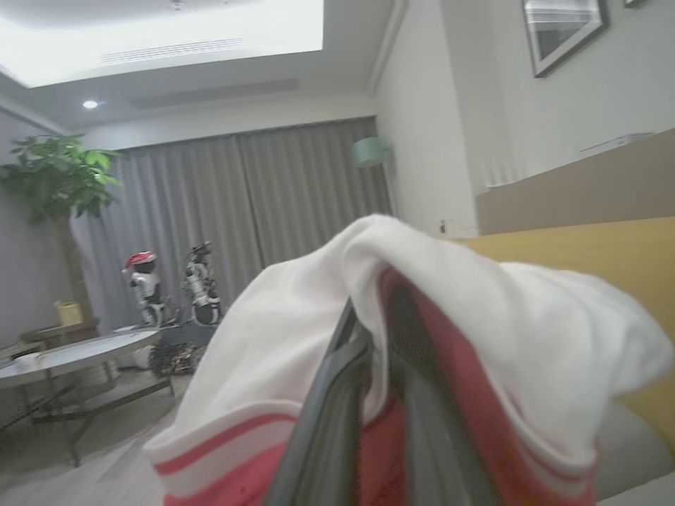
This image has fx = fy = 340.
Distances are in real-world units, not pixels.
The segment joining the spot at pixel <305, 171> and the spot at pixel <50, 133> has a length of 2.2 metres.
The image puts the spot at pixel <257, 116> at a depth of 3.6 metres.
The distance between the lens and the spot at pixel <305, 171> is 3.7 metres.
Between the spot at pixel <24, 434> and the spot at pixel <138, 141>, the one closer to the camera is the spot at pixel <24, 434>.
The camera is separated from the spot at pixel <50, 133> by 3.3 metres.
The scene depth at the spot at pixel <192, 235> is 3.6 metres.
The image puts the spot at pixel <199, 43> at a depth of 2.6 metres.
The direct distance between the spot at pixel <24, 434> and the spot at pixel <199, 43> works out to 2.7 metres.
